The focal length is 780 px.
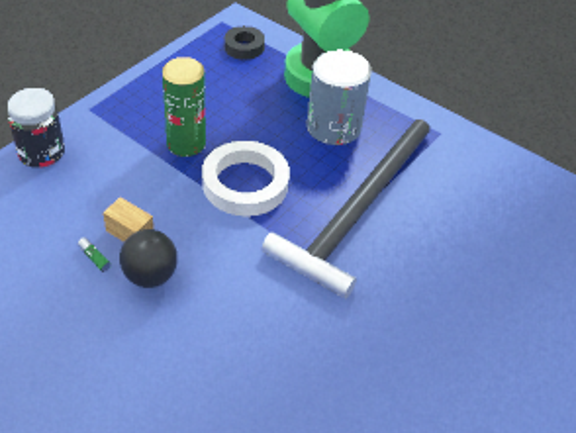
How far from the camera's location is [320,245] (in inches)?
36.30

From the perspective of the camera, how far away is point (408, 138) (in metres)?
1.050

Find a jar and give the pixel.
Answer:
[36,128]

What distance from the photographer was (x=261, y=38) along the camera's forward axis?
118.9 cm

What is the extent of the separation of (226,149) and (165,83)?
0.126 m

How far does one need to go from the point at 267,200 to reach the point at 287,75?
252 millimetres

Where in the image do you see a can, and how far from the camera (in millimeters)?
(337, 96), 1000 millimeters

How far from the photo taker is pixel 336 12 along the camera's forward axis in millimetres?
1021

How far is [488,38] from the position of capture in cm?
270.1

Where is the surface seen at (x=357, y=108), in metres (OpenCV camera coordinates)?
(0.089, -0.140, 1.025)

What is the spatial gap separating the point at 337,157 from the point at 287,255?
199mm

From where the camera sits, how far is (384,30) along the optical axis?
270.5cm

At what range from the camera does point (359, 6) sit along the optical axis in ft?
3.396

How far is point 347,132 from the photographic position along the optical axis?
41.33 inches

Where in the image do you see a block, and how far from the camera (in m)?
(126, 220), 0.914 m

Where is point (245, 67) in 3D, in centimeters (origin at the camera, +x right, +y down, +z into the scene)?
(-6.2, -22.5, 116.9)
